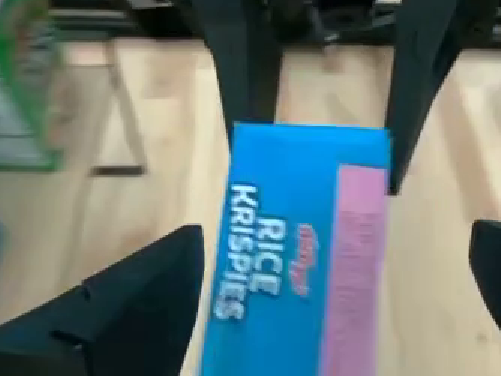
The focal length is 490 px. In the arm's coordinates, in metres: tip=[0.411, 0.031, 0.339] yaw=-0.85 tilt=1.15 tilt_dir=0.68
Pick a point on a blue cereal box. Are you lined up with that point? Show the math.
Blue cereal box: pixel (293, 316)
Going straight down, the gripper lands at: (337, 246)
Offset right in the picture ≈ -0.009 m
Offset up in the picture ≈ -0.013 m
Picture right, in the arm's axes = (cos(yaw), sin(yaw)) = (cos(-0.85), sin(-0.85)) = (0.660, -0.751)
Picture up, in the arm's axes = (-sin(yaw), cos(yaw)) = (0.751, 0.660)
Move = offset right · picture right + offset up · picture up = -0.009 · (0.660, -0.751) + (-0.013) · (0.751, 0.660) = (-0.016, -0.002) m
Target = tip + move = (0.411, 0.031) + (-0.016, -0.002) = (0.395, 0.029) m
Length of the move = √((-0.016)² + (-0.002)²) = 0.016 m
Lined up (within 0.02 m)? 0.016 < 0.02, so yes
